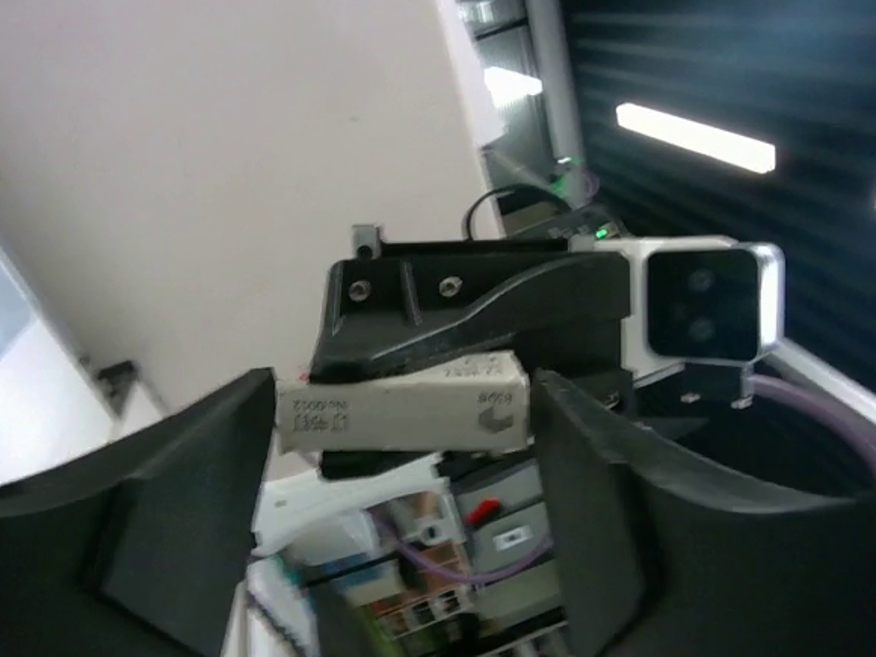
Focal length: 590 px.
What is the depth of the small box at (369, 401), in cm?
13.0
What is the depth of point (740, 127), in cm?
312.9
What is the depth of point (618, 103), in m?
4.099
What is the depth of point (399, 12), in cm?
69.8
